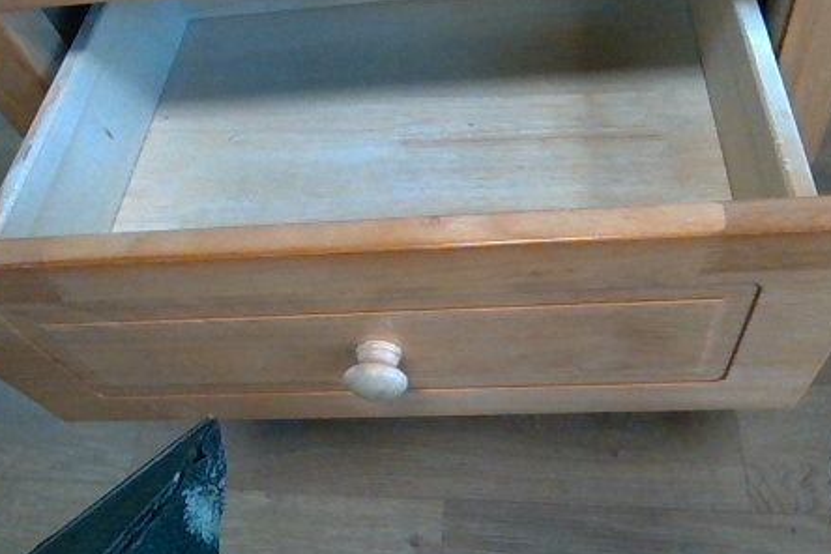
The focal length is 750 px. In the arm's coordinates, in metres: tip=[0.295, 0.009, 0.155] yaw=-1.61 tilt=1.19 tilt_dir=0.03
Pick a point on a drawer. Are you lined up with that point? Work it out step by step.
Drawer: pixel (418, 283)
Spot straight below the gripper: below the image
Gap right in the image ≈ -0.038 m
Gap up in the image ≈ 0.114 m
Image right, in the arm's axes = (cos(yaw), sin(yaw)) = (cos(-1.61), sin(-1.61)) = (-0.039, -0.999)
Image up, in the arm's axes = (-sin(yaw), cos(yaw)) = (0.999, -0.039)
Move = gap right × image right + gap up × image up = -0.038 × (-0.039, -0.999) + 0.114 × (0.999, -0.039) = (0.115, 0.034) m
Target = tip + move = (0.295, 0.009) + (0.115, 0.034) = (0.410, 0.043) m
Length of the move = √(0.115² + 0.034²) = 0.120 m
Lined up (within 0.02 m)? 0.120 ≥ 0.02, so no
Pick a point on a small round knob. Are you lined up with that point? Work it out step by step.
Small round knob: pixel (375, 367)
Spot straight below the gripper: below the image
Gap right in the image ≈ -0.063 m
Gap up in the image ≈ 0.109 m
Image right, in the arm's axes = (cos(yaw), sin(yaw)) = (cos(-1.61), sin(-1.61)) = (-0.039, -0.999)
Image up, in the arm's axes = (-sin(yaw), cos(yaw)) = (0.999, -0.039)
Move = gap right × image right + gap up × image up = -0.063 × (-0.039, -0.999) + 0.109 × (0.999, -0.039) = (0.111, 0.059) m
Target = tip + move = (0.295, 0.009) + (0.111, 0.059) = (0.406, 0.068) m
Length of the move = √(0.111² + 0.059²) = 0.126 m
Lined up (within 0.02 m)? 0.126 ≥ 0.02, so no
